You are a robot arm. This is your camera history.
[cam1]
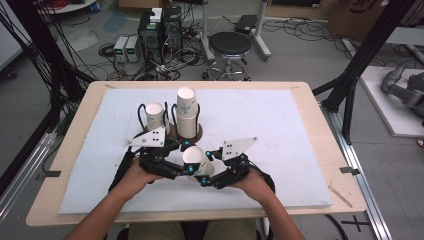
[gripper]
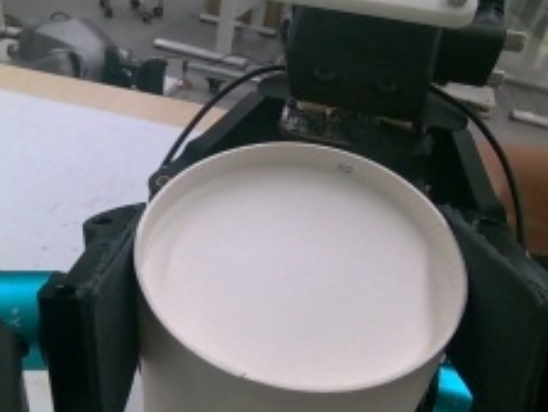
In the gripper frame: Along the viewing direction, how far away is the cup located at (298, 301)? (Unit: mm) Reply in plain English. The estimated depth of the cup located at (298, 301) from the camera is 87 millimetres.
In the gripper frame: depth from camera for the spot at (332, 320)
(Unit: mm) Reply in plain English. The picture puts the spot at (332, 320) at a depth of 85 millimetres.
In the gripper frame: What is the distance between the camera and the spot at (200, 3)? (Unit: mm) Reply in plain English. In camera coordinates, the spot at (200, 3) has a depth of 3684 millimetres.
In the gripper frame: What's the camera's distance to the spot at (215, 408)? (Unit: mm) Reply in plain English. From the lens, the spot at (215, 408) is about 79 millimetres away.
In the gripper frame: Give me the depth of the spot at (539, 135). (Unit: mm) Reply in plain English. The depth of the spot at (539, 135) is 2631 millimetres.
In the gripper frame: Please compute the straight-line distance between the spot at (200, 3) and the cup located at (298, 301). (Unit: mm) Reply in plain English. In the real scene, the spot at (200, 3) and the cup located at (298, 301) are separated by 3892 millimetres, point to point.
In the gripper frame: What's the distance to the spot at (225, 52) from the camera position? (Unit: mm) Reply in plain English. The distance from the camera to the spot at (225, 52) comes out to 2640 millimetres.
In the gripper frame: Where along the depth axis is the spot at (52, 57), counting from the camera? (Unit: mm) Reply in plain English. The camera sees the spot at (52, 57) at a depth of 1798 millimetres.
